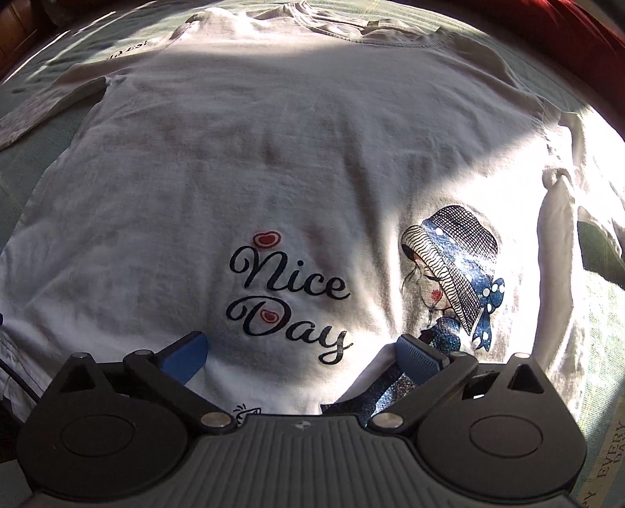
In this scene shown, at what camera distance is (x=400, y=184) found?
158mm

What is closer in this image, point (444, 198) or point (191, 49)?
point (444, 198)

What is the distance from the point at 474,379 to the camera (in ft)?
0.244

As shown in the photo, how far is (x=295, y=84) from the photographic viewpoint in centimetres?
19.2

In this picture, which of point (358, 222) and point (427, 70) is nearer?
point (358, 222)

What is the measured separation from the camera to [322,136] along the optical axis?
172 millimetres

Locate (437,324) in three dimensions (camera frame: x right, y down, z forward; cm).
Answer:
(6.7, 2.8, 13.4)

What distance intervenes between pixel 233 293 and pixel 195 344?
0.034 meters

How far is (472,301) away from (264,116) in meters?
0.175

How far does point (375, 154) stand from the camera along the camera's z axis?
0.542ft

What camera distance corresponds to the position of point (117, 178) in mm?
172

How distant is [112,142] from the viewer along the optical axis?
18.4cm

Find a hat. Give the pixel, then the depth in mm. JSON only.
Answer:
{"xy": [453, 269], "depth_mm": 142}

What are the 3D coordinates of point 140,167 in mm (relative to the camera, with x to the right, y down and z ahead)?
(-115, -71, 173)

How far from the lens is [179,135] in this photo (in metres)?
0.180

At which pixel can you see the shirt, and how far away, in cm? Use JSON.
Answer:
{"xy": [273, 156], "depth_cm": 16.8}

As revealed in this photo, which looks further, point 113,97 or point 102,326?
point 113,97

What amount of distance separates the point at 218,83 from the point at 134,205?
0.406 feet

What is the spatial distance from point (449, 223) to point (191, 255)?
0.145m
